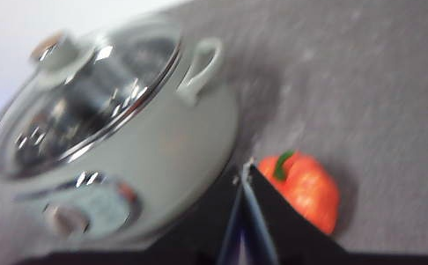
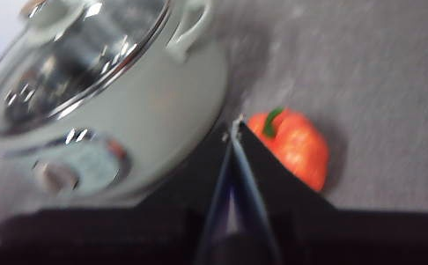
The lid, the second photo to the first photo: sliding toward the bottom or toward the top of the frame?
toward the bottom

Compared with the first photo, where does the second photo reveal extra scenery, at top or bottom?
bottom

